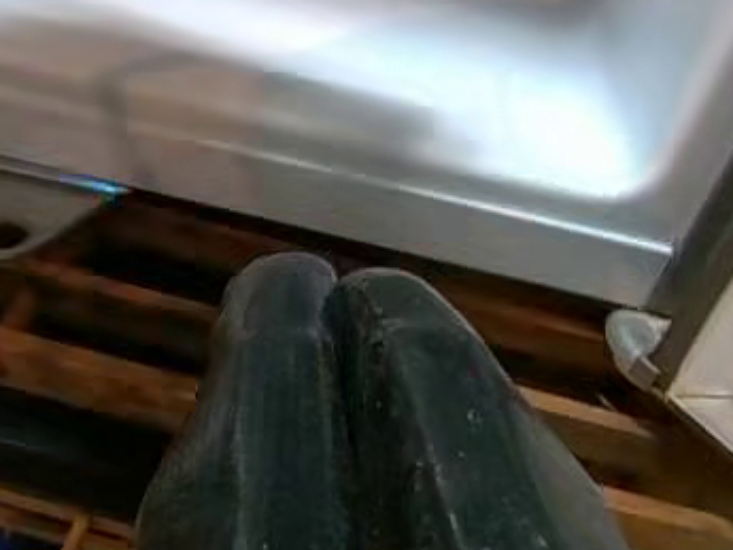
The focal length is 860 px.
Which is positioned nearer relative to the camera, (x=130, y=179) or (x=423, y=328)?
(x=423, y=328)

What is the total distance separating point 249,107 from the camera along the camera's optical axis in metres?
0.26

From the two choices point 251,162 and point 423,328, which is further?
point 251,162

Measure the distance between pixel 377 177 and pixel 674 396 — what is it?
0.10 metres

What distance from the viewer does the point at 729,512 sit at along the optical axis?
260 mm

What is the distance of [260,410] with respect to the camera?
68mm

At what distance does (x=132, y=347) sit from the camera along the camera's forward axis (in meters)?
0.25

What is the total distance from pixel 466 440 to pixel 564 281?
192 millimetres

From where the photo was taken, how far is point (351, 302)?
0.08m

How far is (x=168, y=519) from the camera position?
0.06 meters

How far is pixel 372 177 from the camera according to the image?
0.827 feet

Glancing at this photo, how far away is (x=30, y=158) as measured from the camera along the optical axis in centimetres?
25.8

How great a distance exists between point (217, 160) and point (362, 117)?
0.149 feet

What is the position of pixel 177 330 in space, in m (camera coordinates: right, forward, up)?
(-0.057, 0.251, -0.016)

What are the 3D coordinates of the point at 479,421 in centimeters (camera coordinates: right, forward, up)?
(0.8, 6.7, -1.1)

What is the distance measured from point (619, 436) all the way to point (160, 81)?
170 millimetres

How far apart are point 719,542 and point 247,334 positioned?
0.21 m

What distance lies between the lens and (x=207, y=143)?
0.25m

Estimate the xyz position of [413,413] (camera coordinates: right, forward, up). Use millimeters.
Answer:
(3, 67, -10)

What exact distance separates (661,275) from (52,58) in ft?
0.62
